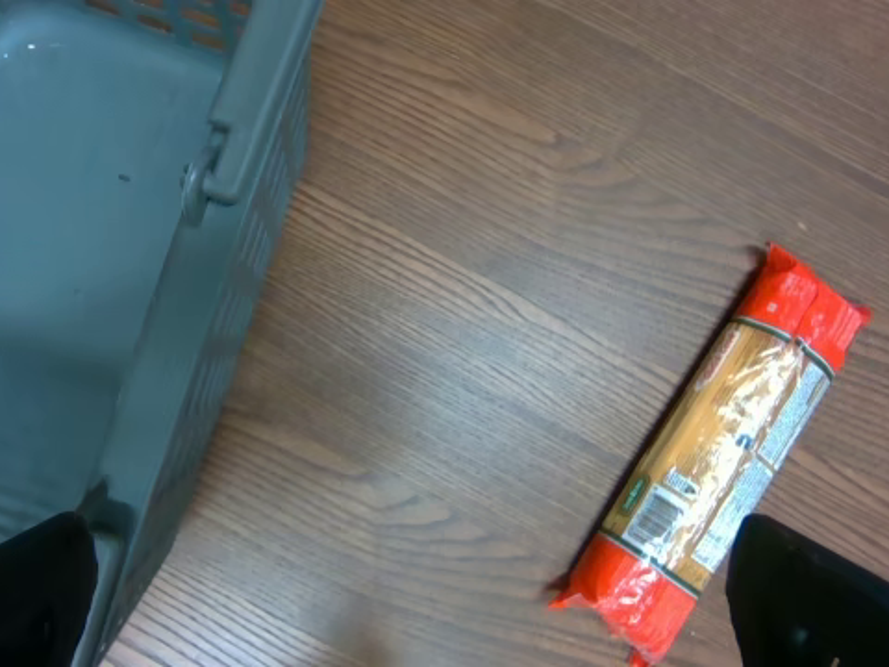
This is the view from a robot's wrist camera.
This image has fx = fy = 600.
> Before grasping the grey basket located at (56, 141), what lateral and vertical alignment move is needed?
Go 24.0 cm to the left and 1.1 cm up.
> Checking: how far is the grey basket located at (56, 141) from my camera right now?
Maybe 41.3 cm.
